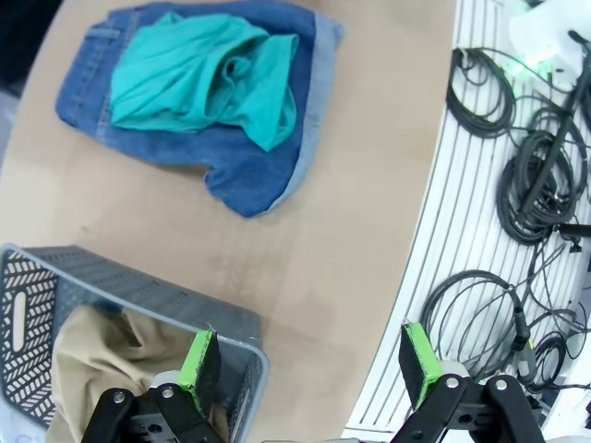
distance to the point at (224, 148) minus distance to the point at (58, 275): -5.1 cm
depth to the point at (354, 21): 38.8 cm
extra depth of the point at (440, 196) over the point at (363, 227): 15.9 cm
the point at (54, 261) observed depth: 27.1 cm
